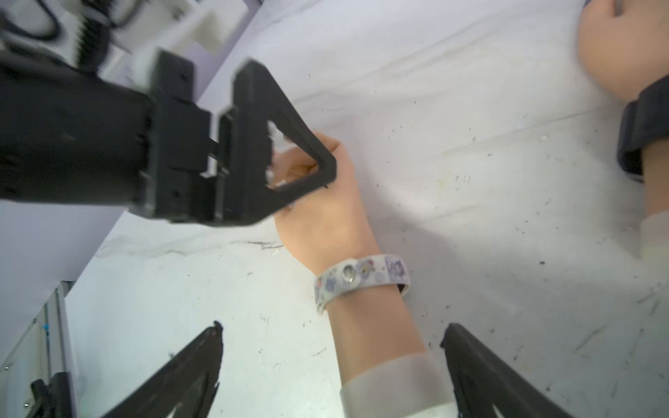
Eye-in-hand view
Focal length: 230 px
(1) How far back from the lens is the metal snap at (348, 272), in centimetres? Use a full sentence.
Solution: Judging by eye, the metal snap at (348, 272) is 13.9 cm from the camera.
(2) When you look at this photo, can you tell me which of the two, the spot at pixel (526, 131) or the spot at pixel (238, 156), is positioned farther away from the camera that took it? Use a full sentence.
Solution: Between the spot at pixel (526, 131) and the spot at pixel (238, 156), the greater distance from the camera belongs to the spot at pixel (526, 131).
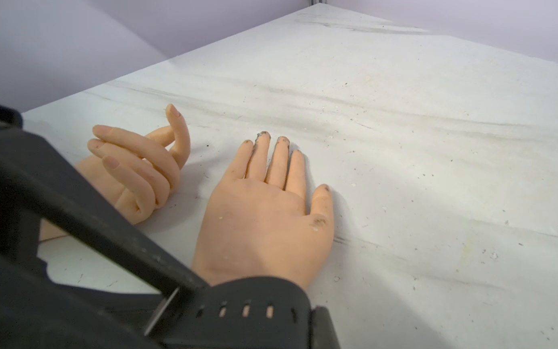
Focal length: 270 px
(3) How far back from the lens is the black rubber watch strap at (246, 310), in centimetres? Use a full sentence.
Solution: Judging by eye, the black rubber watch strap at (246, 310) is 7.9 cm from the camera.
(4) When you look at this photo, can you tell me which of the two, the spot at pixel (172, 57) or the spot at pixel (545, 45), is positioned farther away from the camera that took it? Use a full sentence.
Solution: Between the spot at pixel (172, 57) and the spot at pixel (545, 45), the greater distance from the camera belongs to the spot at pixel (172, 57).
